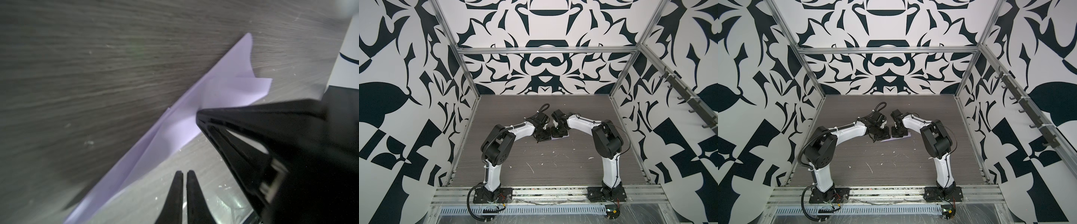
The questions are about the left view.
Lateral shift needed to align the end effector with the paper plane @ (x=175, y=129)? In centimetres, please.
Left 0.6 centimeters.

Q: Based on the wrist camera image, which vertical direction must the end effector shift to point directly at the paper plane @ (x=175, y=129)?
Up.

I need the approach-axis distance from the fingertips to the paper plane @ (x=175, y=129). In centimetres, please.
About 2.8 centimeters.

